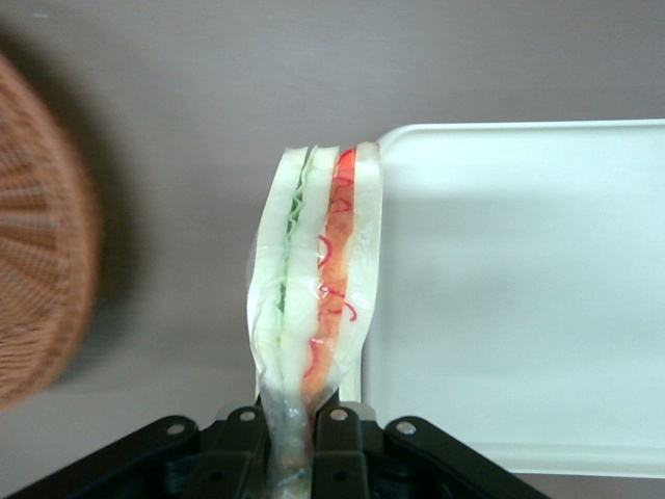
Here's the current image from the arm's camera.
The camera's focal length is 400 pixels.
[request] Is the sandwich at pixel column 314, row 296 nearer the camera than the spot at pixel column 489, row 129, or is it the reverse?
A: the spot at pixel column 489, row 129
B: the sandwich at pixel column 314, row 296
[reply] B
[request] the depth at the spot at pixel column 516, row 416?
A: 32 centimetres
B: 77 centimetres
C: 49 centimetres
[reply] A
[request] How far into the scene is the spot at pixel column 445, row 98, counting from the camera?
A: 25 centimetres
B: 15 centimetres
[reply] A
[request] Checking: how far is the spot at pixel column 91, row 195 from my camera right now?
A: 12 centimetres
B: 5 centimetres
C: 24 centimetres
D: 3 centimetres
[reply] C
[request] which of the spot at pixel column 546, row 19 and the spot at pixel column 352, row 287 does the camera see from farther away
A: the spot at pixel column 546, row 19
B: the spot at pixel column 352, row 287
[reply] A
